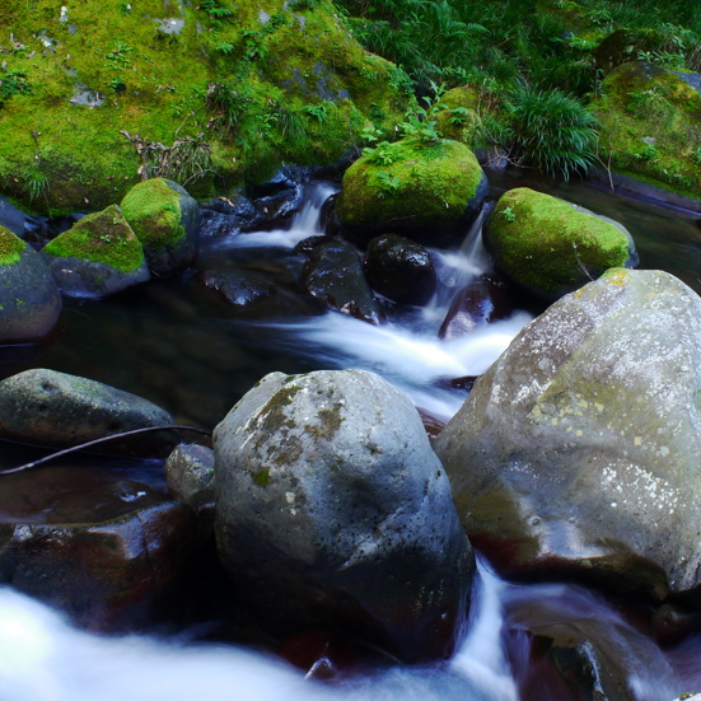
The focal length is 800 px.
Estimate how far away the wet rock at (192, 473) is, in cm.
353.9
